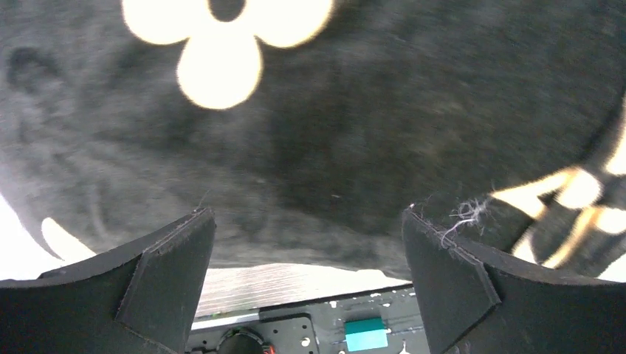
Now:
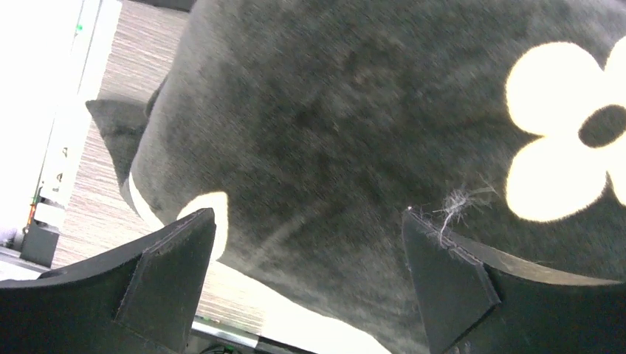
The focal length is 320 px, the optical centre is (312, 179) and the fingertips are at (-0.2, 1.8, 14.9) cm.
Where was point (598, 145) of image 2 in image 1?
[235, 16]
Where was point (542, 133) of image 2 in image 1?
[185, 36]
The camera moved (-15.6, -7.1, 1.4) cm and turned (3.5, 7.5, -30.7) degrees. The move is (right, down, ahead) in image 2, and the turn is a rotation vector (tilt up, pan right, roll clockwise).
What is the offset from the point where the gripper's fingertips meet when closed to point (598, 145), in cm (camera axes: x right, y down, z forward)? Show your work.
Match in image 1: (235, 16)
Lens distortion: small
Without the rotation = (235, 16) rotated by (-3.5, -7.5, 30.7) degrees = (284, 9)
Disparity in x = 284 - 598 = -314 px
Pixels from centre = 284 - 312 = -28 px
Depth = (focal length * move right - pixels from centre * move ahead) / disparity = (320 * (-15.6) - (-28) * 1.4) / (-314) = (-4992 - (-39.2)) / (-314) = -4952.8 / (-314) = 15.8 cm
Right of the camera ≈ 14.3 cm
Down from the camera ≈ -1.7 cm
From the fingertips = (right, down, depth) - fingertips = (14.3, -1.7, 15.8) - (-0.2, 1.8, 14.9) = (14.5, -3.5, 0.9) cm
Between the fingers? no
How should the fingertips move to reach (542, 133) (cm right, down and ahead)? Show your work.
Match in image 1: (185, 36)
Lens distortion: small
Without the rotation = (185, 36) rotated by (-3.5, -7.5, 30.7) degrees = (230, -3)
Disparity in x = 230 - 542 = -312 px
Pixels from centre = 230 - 312 = -82 px
Depth = (focal length * move right - pixels from centre * move ahead) / disparity = (320 * (-15.6) - (-82) * 1.4) / (-312) = (-4992 - (-114.8)) / (-312) = -4877.2 / (-312) = 15.6 cm
Right of the camera = (x - centre x) * depth / focal length = (542 - 312) * 15.6 / 320 = 11.2 cm
Down from the camera = (y - centre y) * depth / focal length = (133 - 179) * 15.6 / 320 = -2.2 cm
From the fingertips = (right, down, depth) - fingertips = (11.2, -2.2, 15.6) - (-0.2, 1.8, 14.9) = (11.4, -4.0, 0.7) cm
Between the fingers? no
